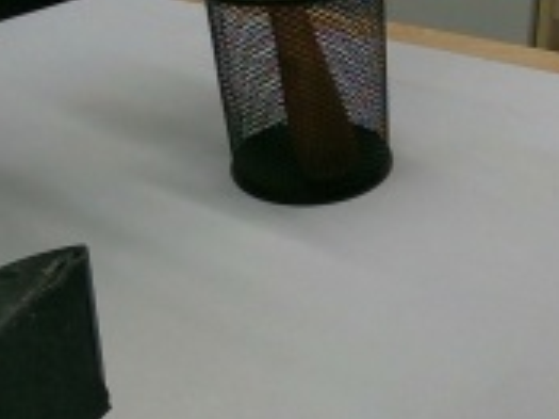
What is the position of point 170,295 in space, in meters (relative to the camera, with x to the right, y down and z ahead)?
(-0.042, 0.034, 0.281)

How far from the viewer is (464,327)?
24.7cm

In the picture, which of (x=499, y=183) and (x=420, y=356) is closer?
(x=420, y=356)

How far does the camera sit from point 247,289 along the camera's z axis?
280mm

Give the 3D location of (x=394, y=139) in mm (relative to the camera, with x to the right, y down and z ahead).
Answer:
(64, -39, 380)

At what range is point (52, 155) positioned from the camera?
0.401 metres

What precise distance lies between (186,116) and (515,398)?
0.279 metres

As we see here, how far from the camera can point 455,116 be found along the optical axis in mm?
397

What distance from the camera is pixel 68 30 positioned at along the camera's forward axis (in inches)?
23.58

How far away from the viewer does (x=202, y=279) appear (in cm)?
28.8

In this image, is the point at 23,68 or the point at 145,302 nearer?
the point at 145,302

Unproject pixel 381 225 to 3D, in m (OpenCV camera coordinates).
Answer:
(0.047, 0.007, 0.309)

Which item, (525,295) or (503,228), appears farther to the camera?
(503,228)

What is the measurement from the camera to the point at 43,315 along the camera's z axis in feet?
0.260

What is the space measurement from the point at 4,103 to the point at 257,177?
22.1cm

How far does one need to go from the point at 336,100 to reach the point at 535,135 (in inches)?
5.15

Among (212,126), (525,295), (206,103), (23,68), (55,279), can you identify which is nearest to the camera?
(55,279)

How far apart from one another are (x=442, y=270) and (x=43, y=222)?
18.7 cm

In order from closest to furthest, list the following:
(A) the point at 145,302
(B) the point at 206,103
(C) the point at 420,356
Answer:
(C) the point at 420,356 < (A) the point at 145,302 < (B) the point at 206,103

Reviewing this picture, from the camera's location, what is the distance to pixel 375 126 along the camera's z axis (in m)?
0.327

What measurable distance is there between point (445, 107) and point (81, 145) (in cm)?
21.2

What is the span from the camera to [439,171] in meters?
0.346

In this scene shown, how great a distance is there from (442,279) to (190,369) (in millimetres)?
103
